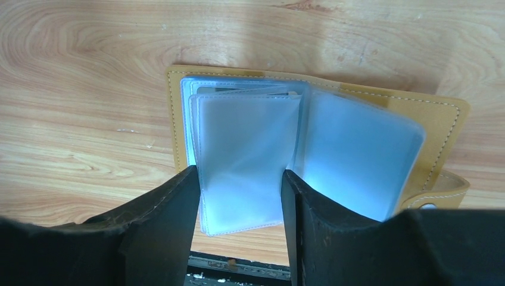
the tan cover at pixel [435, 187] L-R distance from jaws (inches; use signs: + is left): -5
